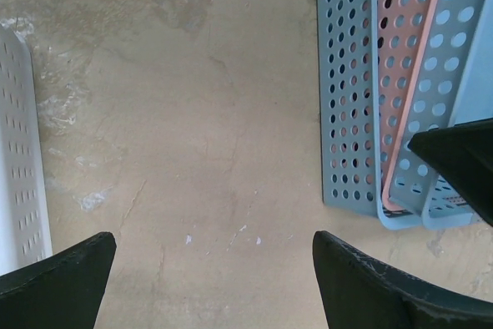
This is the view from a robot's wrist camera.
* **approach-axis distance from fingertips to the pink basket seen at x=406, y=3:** 18 cm
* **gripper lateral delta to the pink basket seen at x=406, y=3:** 14 cm to the right
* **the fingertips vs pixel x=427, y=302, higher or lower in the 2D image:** higher
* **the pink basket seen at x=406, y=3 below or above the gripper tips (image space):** above
